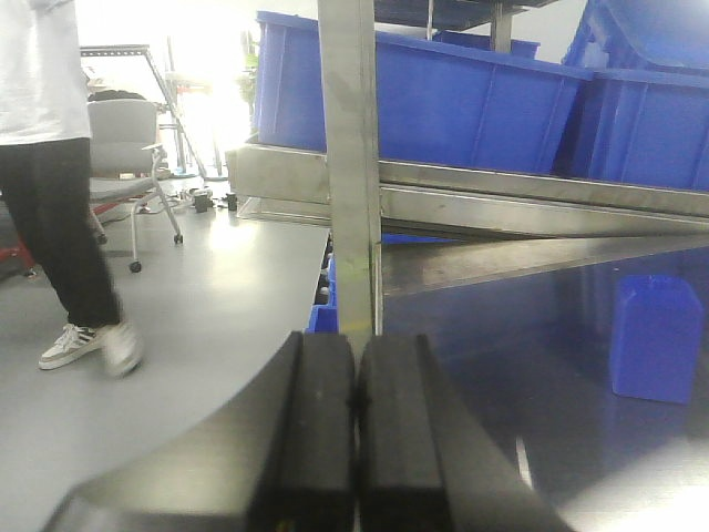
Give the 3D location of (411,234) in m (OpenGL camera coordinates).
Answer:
(0.092, 0.010, -0.713)

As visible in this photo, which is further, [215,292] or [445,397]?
[215,292]

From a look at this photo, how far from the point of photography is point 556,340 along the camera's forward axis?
1.462 ft

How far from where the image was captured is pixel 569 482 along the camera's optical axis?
29.7 cm

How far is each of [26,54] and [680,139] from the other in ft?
4.554

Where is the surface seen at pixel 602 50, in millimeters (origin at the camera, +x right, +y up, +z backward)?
(395, 290, -834)

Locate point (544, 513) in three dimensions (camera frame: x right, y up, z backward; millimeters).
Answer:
(24, -32, -64)

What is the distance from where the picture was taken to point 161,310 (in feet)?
7.380

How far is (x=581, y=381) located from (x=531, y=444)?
84 millimetres

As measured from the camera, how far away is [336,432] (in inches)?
3.32

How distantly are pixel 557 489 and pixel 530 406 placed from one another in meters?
0.075

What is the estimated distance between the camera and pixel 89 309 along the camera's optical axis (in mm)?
1768

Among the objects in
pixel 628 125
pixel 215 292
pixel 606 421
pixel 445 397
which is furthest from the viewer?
pixel 215 292

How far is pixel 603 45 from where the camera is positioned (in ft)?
2.725

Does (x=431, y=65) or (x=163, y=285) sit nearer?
(x=431, y=65)

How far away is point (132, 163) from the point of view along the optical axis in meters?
2.945

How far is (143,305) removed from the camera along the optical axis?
2316 mm

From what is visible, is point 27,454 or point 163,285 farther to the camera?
point 163,285

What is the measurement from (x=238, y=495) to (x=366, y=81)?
0.617 metres

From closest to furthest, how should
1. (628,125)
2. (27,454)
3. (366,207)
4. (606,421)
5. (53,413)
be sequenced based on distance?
(606,421) < (366,207) < (628,125) < (27,454) < (53,413)

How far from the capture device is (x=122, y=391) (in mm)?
1680

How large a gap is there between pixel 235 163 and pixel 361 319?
0.891 feet

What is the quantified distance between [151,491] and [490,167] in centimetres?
79.3
